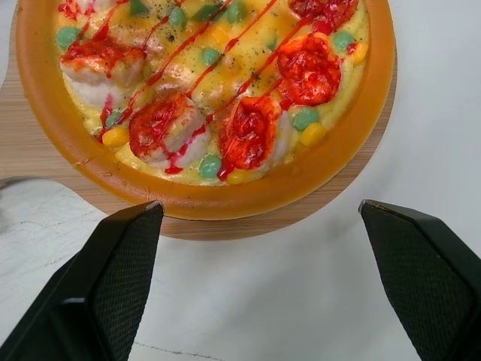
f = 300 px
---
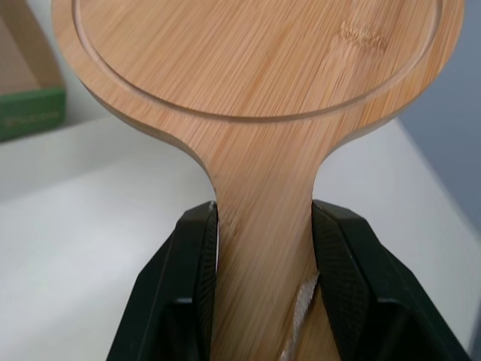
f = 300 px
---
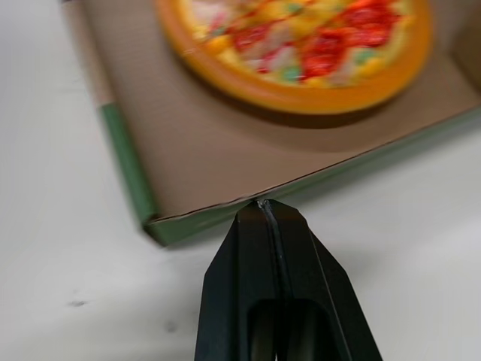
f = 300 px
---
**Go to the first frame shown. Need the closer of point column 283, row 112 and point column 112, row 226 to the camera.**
Point column 112, row 226

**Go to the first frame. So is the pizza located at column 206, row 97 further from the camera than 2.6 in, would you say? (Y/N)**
Y

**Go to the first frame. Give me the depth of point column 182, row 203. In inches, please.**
About 4.9 in

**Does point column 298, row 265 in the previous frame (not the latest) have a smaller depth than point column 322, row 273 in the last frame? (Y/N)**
N

